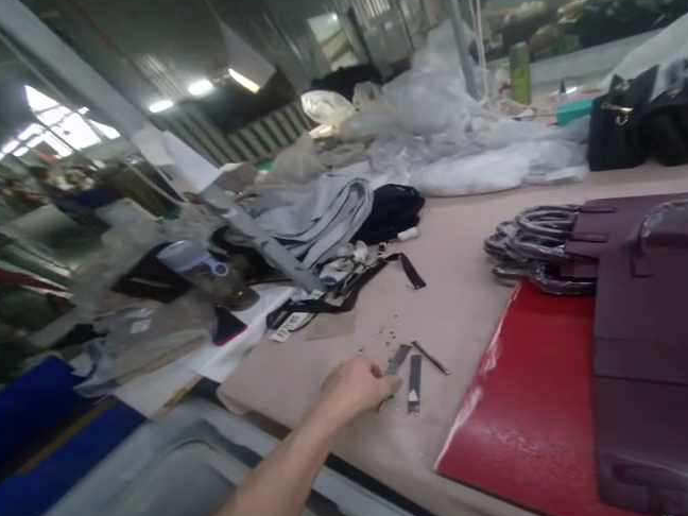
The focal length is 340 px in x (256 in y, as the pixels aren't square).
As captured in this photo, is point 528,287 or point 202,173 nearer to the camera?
point 528,287

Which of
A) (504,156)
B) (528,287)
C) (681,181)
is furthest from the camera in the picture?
(504,156)

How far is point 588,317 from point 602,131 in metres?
0.584

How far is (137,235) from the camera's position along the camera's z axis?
114.2 centimetres

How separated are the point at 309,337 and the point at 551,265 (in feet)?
1.471

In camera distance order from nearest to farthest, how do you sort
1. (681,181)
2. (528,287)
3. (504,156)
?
(528,287), (681,181), (504,156)

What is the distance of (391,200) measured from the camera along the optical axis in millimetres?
876

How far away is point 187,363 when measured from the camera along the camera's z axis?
65.6cm

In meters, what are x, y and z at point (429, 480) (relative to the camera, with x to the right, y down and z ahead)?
(0.092, 0.326, 0.315)

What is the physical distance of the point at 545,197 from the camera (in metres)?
0.714

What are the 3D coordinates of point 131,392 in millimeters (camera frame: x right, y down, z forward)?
(-400, 344, 669)

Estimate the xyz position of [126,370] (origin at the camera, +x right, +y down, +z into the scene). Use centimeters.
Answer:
(-40.7, 29.0, 67.7)

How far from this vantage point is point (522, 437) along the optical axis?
0.958 ft

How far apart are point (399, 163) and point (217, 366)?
0.921 metres

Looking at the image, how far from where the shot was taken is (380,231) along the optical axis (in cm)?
82.5

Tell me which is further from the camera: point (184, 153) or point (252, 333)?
point (252, 333)

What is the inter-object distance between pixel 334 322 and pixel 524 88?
1.454 metres

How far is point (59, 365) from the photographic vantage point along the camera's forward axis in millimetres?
1094

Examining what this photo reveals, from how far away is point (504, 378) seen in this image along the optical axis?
362 millimetres

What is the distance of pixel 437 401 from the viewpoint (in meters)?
0.396

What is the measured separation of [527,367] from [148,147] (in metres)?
0.615

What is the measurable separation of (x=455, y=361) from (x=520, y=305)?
0.147 m

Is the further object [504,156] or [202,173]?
[504,156]
